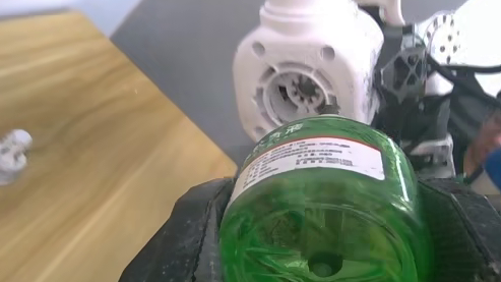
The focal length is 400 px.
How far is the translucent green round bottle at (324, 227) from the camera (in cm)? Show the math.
Actual span ≈ 4.0 cm
Opposite edges: (221, 246), (419, 210)
Span in the image = sqrt((419 - 221)^2 + (246 - 210)^2) = 201 px
Distance from the camera = focal length * actual span / span in the image = 400 * 4.0 / 201 = 8.0 cm
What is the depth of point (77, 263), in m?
0.300
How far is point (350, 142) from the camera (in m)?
0.086
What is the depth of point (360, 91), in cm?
14.0
